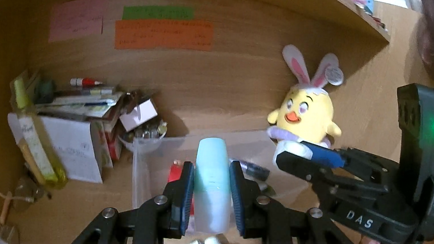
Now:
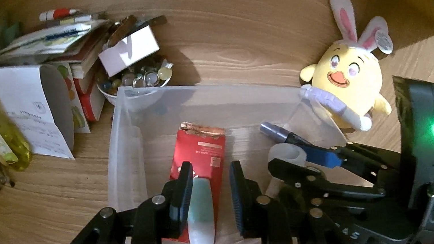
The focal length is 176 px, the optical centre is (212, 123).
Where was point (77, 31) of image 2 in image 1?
[107, 103]
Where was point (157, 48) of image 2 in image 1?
[156, 114]
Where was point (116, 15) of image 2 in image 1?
[126, 87]
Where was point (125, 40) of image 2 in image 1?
[135, 108]
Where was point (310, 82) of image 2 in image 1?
[275, 123]
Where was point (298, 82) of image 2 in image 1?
[265, 125]
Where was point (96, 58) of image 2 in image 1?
[117, 118]
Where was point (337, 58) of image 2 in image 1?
[291, 101]
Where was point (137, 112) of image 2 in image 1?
[145, 154]
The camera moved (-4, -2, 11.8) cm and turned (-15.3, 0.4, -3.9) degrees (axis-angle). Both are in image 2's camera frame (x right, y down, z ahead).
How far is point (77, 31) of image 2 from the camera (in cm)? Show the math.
Match in image 1: (107, 103)
Lens distortion: too large to triangulate
Estimated depth ~ 11.8 cm
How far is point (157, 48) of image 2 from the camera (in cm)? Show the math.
Match in image 1: (156, 114)
Lens distortion: too large to triangulate
Estimated depth ~ 18.7 cm
